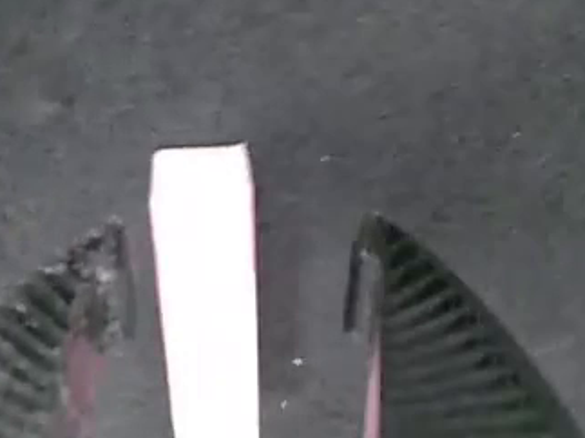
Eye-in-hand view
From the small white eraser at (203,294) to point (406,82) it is 5.1 cm.
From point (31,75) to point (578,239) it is 10.7 cm.
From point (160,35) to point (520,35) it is 6.1 cm.
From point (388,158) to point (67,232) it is 6.2 cm.
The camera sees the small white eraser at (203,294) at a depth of 14.3 cm.
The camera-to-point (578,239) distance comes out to 16.5 cm.
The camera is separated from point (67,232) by 15.4 cm.
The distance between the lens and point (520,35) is 14.3 cm.
